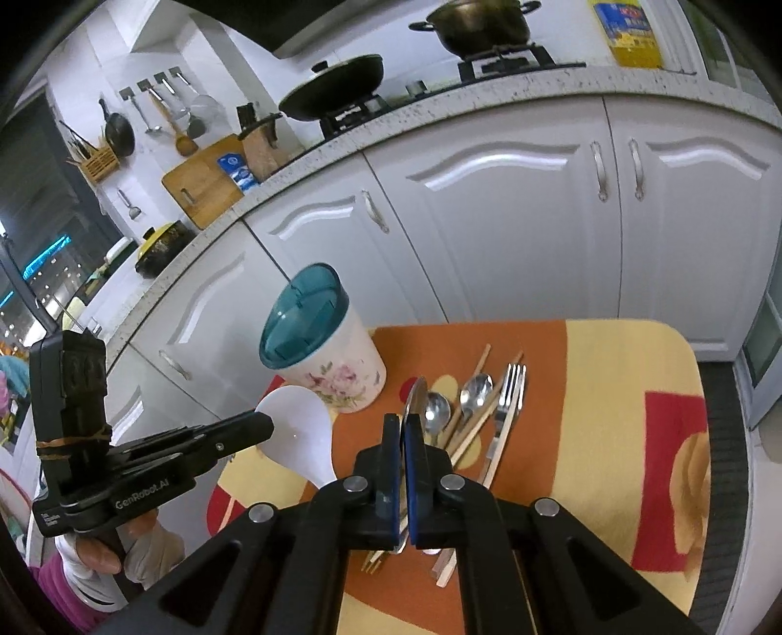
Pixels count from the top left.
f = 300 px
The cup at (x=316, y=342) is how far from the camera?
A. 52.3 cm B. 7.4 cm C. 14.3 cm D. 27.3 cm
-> D
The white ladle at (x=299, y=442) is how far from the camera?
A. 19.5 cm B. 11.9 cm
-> A
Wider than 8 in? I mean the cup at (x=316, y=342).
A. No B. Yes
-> A
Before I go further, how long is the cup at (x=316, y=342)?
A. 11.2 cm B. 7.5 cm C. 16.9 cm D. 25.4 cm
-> C
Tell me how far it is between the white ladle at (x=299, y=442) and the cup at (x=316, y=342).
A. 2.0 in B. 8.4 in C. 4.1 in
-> C
